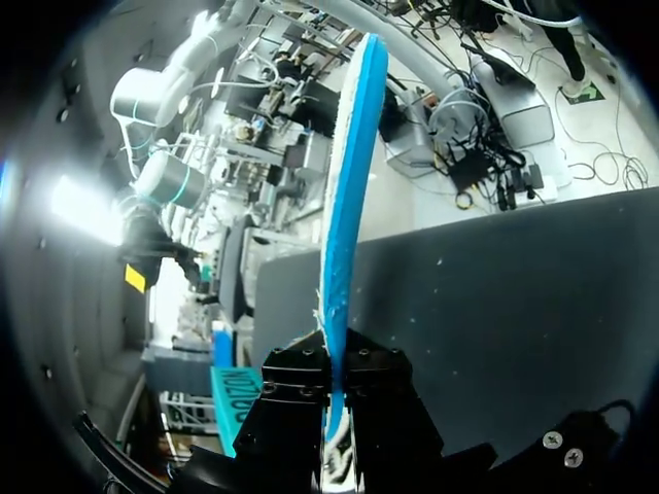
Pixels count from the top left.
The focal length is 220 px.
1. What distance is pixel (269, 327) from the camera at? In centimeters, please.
roughly 57.5 cm
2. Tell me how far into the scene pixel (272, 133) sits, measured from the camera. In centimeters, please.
roughly 353.2 cm
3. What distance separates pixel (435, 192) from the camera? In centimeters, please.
roughly 94.5 cm
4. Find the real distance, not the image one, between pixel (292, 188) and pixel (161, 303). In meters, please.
roughly 4.277 m
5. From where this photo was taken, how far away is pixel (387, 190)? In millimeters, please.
roughly 1300 mm
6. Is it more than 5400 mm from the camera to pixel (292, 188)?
nope
